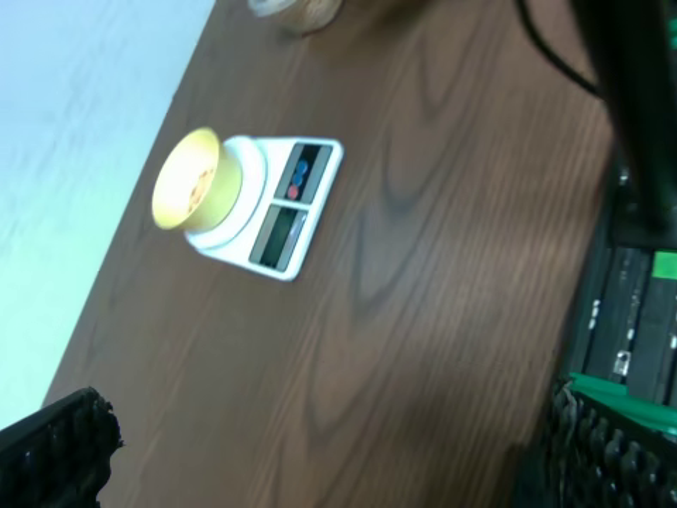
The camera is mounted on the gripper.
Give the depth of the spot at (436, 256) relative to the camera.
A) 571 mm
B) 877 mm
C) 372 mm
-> C) 372 mm
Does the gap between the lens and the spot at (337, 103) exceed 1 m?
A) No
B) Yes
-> A) No
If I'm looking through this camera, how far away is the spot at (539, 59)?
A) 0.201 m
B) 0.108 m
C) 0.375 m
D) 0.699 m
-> C) 0.375 m
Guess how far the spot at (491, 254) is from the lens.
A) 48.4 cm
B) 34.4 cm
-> B) 34.4 cm
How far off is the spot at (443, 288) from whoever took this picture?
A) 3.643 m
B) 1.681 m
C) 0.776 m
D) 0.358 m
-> D) 0.358 m
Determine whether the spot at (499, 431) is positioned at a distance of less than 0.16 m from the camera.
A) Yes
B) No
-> B) No
